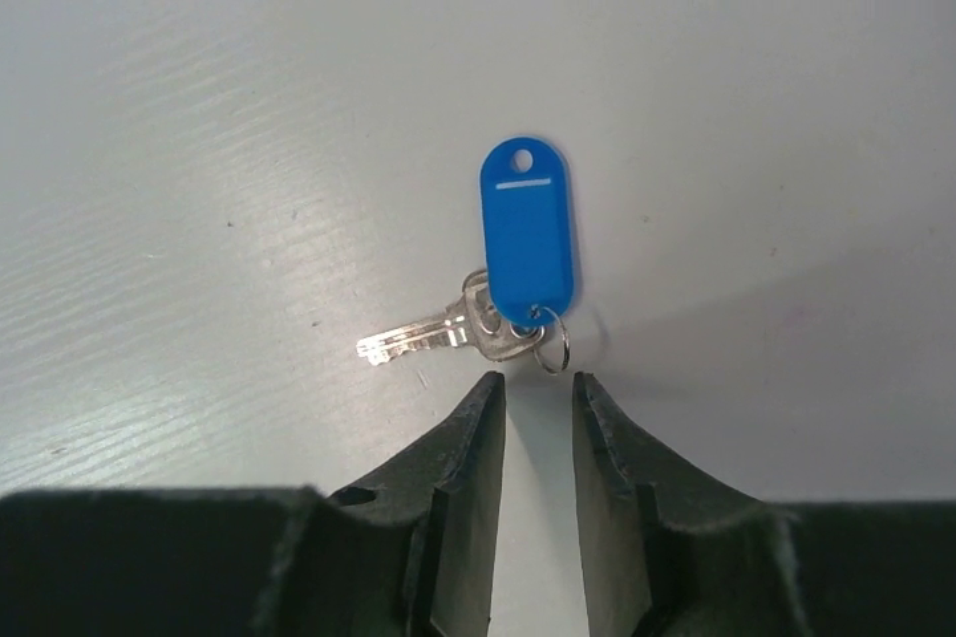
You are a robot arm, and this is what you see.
Any idea how wide the blue tag at pixel (525, 199) is? (Unit: centimetres) Just the number.
2.2
How long is it, the blue tag at pixel (525, 199)? (Unit: centimetres) Just the number.
5.0
